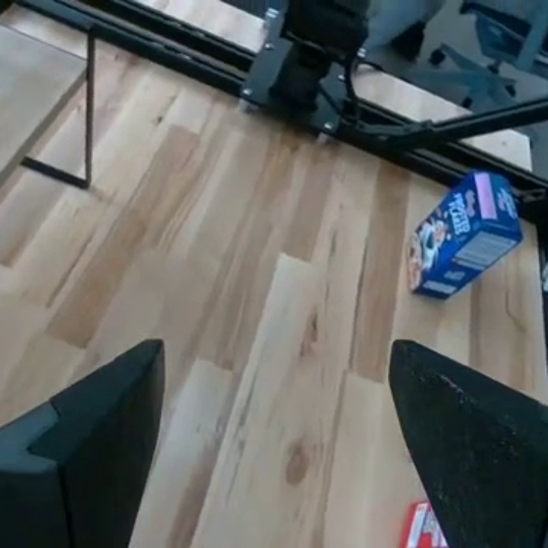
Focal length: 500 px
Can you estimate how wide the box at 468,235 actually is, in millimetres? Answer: Approx. 82 millimetres
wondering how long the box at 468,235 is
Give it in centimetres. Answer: Approx. 13.5 centimetres
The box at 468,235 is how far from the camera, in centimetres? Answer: Approx. 45.4 centimetres
